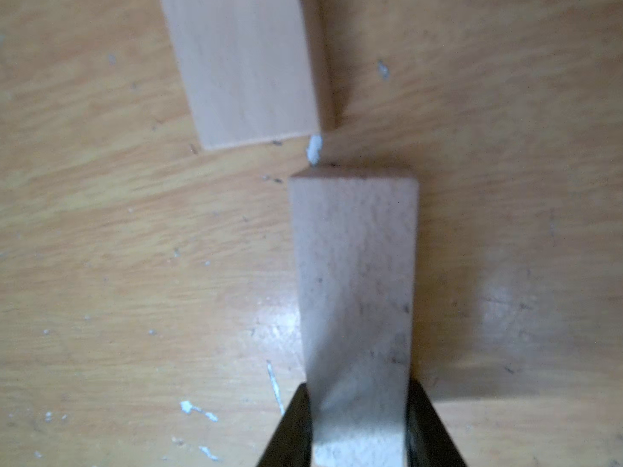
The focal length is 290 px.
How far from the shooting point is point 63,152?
0.317ft

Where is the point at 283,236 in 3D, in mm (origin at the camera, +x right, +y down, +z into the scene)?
(-7, 1, 84)

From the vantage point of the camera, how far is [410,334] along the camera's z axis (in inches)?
2.76

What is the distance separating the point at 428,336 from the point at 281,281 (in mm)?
46

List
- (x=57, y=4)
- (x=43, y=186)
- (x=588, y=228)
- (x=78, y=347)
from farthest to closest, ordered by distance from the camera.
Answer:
(x=78, y=347), (x=43, y=186), (x=57, y=4), (x=588, y=228)

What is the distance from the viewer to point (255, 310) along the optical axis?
0.095m

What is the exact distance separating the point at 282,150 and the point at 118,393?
120 millimetres

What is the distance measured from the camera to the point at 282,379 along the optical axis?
0.102m

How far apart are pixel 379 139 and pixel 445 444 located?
0.069 metres

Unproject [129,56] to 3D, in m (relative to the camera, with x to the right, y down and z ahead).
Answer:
(-0.046, -0.042, 0.080)

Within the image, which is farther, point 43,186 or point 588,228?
point 43,186

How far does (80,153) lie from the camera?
95 mm

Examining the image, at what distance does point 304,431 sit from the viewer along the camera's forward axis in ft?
0.253

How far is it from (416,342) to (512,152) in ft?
0.179

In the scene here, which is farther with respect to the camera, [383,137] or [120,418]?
[120,418]

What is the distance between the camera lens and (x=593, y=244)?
0.061 m

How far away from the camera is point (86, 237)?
105mm

